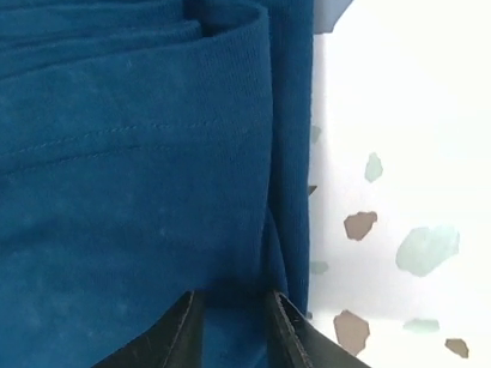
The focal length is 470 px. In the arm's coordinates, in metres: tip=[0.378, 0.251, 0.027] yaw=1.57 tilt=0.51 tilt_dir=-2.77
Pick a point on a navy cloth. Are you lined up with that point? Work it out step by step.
Navy cloth: at (77, 131)
Where the gripper would land: (235, 295)
Error right in the image ≈ -0.048 m
Error up in the image ≈ 0.051 m
Image right, in the arm's axes = (cos(yaw), sin(yaw)) = (cos(1.57), sin(1.57)) = (0.001, 1.000)
Image up, in the arm's axes = (-sin(yaw), cos(yaw)) = (-1.000, 0.001)
Move = error right × image right + error up × image up = -0.048 × (0.001, 1.000) + 0.051 × (-1.000, 0.001) = (-0.051, -0.048) m
Target = tip + move = (0.378, 0.251) + (-0.051, -0.048) = (0.327, 0.203) m
Distance to move = √((-0.051)² + (-0.048)²) = 0.070 m
Lined up (within 0.02 m)? 0.070 ≥ 0.02, so no
